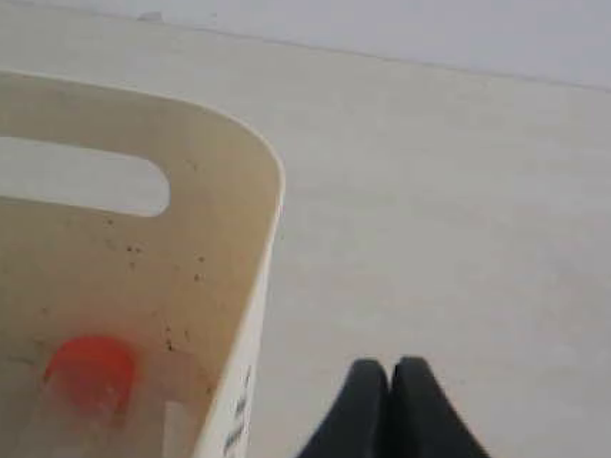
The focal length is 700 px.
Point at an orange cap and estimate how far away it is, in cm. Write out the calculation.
Position in the image: (96, 364)
Endpoints: (44, 373), (134, 373)
Size in the image = 134 - 44 = 90 px
Actual size: about 3.8 cm
Distance = focal length * actual size / size in the image = 700 * 3.8 / 90 = 29.6 cm
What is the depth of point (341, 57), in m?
0.615
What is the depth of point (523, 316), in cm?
37.7
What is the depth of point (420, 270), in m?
0.396
